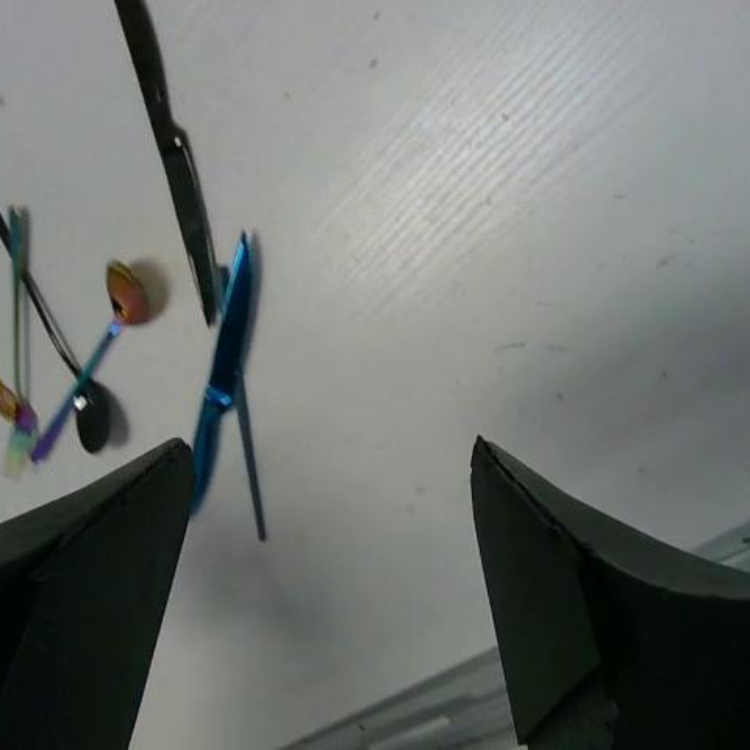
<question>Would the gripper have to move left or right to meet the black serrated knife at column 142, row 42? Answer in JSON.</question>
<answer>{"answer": "left"}</answer>
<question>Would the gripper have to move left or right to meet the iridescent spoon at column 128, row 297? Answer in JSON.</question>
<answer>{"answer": "left"}</answer>
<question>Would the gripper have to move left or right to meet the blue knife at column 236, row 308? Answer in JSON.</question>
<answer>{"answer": "left"}</answer>
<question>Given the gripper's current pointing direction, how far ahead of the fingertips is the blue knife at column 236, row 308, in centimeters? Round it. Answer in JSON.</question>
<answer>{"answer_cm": 19}</answer>
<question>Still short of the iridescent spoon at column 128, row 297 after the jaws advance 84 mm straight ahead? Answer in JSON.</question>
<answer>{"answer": true}</answer>
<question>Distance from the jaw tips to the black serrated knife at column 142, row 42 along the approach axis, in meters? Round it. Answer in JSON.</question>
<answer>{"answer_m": 0.30}</answer>
